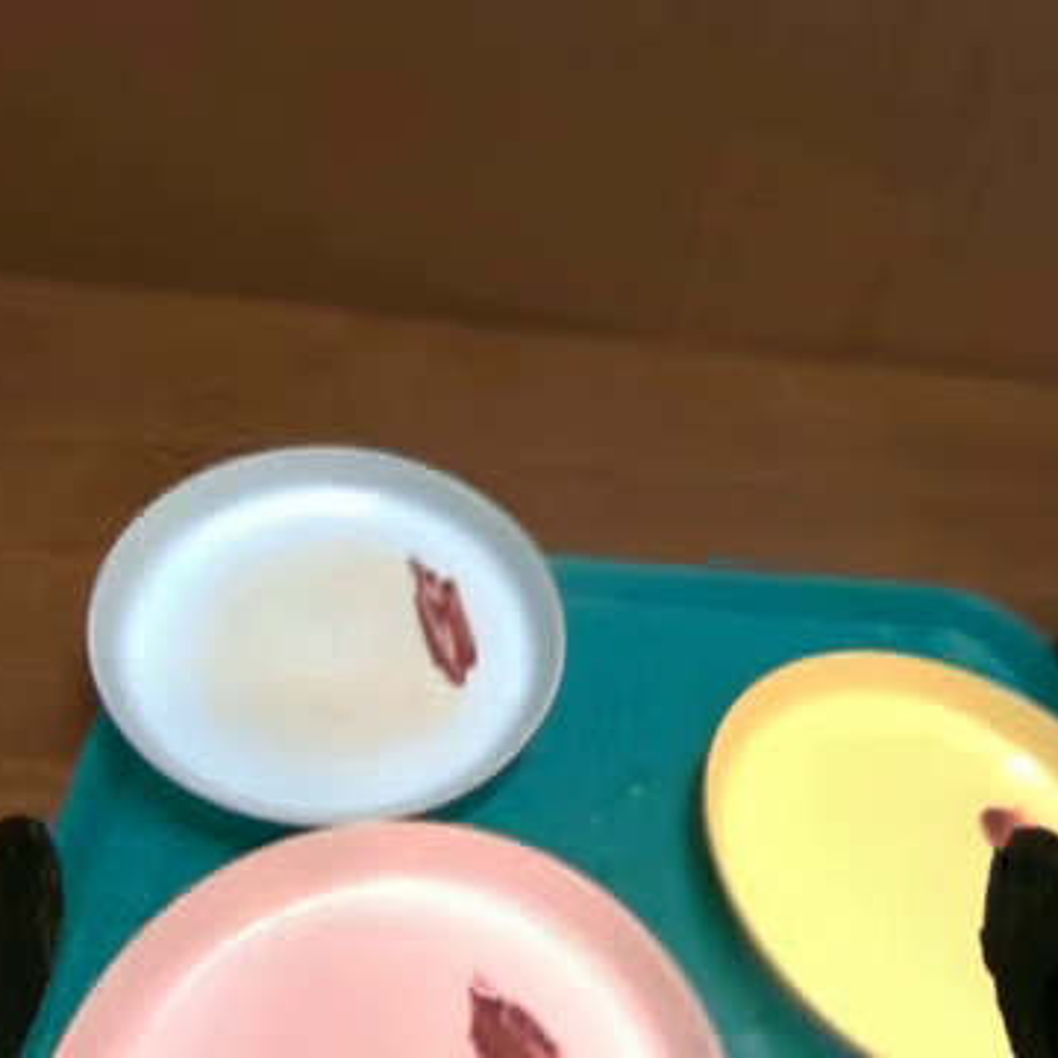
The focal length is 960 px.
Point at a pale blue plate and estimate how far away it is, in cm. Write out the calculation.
Pixel: (286, 636)
Edges: (89, 636), (562, 636)
Size in pixels = 562 - 89 = 473 px
Actual size ≈ 18.1 cm
Depth = focal length * actual size / size in pixels = 960 * 18.1 / 473 = 36.7 cm
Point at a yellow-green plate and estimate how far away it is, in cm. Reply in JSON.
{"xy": [874, 824], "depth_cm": 36.8}
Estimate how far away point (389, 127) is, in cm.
58.0
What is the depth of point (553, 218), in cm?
61.9
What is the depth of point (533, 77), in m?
0.560
